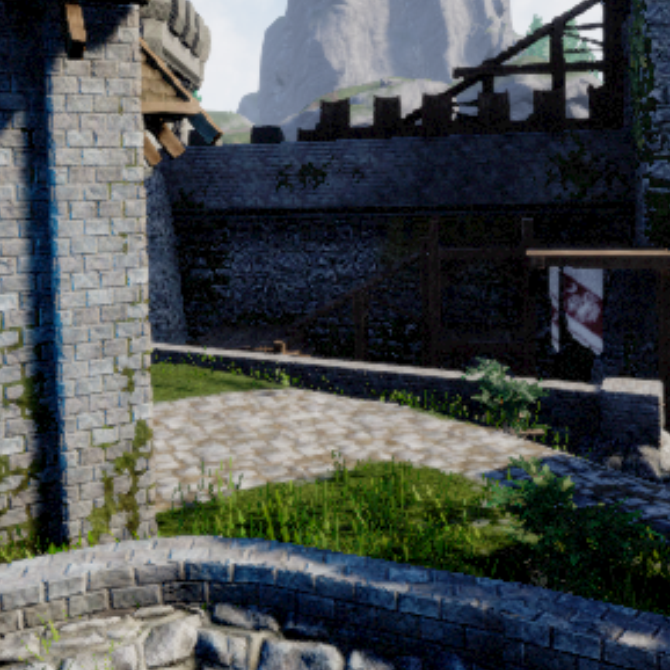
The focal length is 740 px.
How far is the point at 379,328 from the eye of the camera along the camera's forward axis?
29.4m

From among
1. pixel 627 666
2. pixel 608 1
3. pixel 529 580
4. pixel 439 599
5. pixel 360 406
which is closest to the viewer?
pixel 627 666

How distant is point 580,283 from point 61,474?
725 inches

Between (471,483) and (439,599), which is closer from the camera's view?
(439,599)

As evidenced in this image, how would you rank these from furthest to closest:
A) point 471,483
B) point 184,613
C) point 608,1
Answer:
point 608,1, point 471,483, point 184,613

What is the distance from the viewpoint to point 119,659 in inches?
257

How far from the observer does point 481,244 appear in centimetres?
2736

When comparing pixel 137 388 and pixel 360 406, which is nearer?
pixel 137 388

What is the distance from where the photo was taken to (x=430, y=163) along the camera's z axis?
27.3 metres

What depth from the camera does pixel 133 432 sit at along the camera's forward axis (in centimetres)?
825

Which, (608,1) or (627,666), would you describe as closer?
(627,666)

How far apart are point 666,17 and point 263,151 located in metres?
14.6

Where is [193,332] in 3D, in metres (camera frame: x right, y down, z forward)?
(-5.92, -0.28, 30.60)

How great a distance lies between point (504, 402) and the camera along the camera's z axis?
13.7m

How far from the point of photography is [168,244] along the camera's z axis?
28.2 meters

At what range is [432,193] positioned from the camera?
90.2 ft

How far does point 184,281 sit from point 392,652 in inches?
986

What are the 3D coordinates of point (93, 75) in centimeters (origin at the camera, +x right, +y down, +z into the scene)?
(-255, -274, 730)

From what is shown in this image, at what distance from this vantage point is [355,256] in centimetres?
2892

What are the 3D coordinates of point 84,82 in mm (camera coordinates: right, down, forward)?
(-2634, -2651, 7261)

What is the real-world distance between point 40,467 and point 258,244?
2201 cm

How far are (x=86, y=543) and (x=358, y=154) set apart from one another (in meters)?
21.7

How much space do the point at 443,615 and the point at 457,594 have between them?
0.19 m
